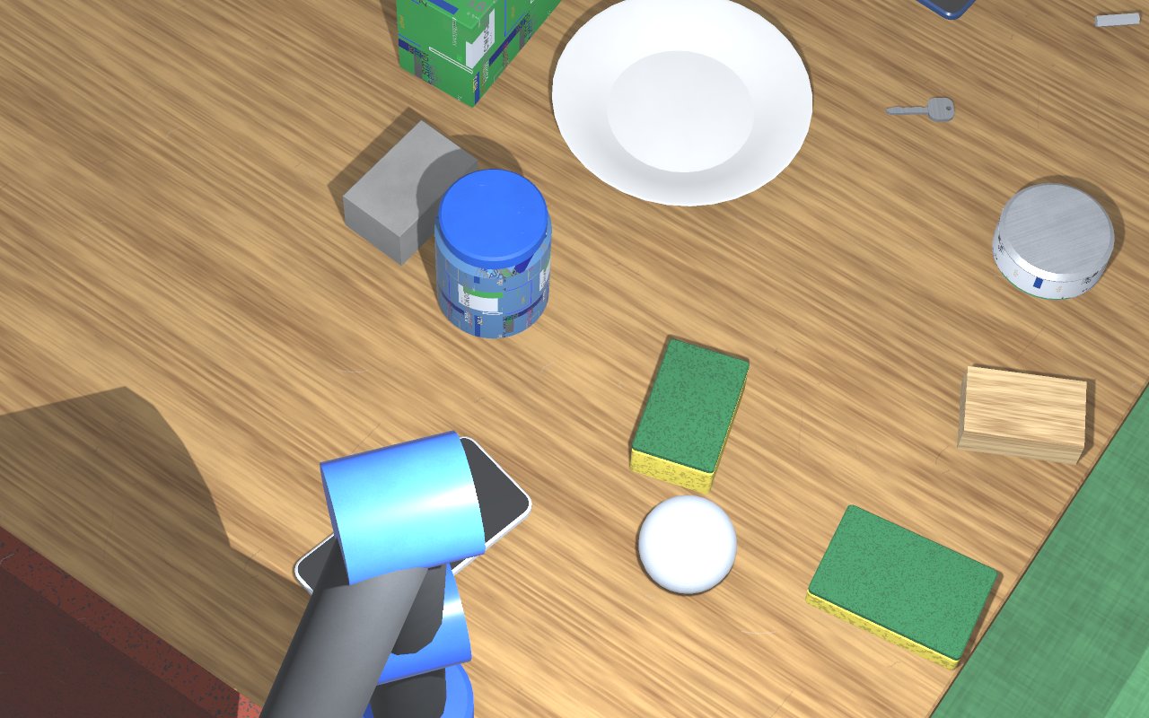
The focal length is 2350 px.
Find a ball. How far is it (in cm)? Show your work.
Position in the image: (688, 544)
Edges: (639, 544), (736, 544)
Size in the image = 736 - 639 = 97 px
True size ≈ 6.5 cm
Distance from the camera = focal length × true size / size in the image = 2350 × 6.5 / 97 = 157.5 cm
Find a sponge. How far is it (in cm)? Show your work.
Position in the image: (901, 586)
Edges: (825, 551), (976, 621)
Size in the image = √((976 - 825)² + (621 - 551)²) = 166 px
True size ≈ 11.1 cm
Distance from the camera = focal length × true size / size in the image = 2350 × 11.1 / 166 = 157.1 cm
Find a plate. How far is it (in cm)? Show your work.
Position in the image: (682, 100)
Edges: (553, 103), (811, 103)
Size in the image = 811 - 553 = 258 px
True size ≈ 19.6 cm
Distance from the camera = focal length × true size / size in the image = 2350 × 19.6 / 258 = 178.5 cm
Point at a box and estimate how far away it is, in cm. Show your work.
Position in the image: (406, 191)
Edges: (368, 241), (445, 136)
Size in the image = √((445 - 368)² + (241 - 136)²) = 130 px
True size ≈ 9.6 cm
Distance from the camera = focal length × true size / size in the image = 2350 × 9.6 / 130 = 173.5 cm
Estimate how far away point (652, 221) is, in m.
1.758
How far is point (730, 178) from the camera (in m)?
1.764
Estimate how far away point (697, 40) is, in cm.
182.9
